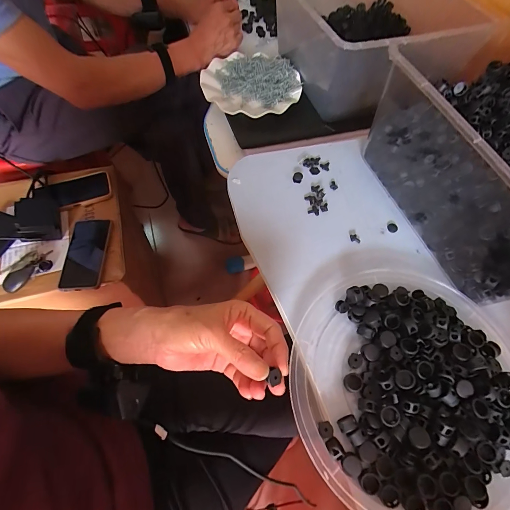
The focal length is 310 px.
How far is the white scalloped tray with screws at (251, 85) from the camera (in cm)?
57.4
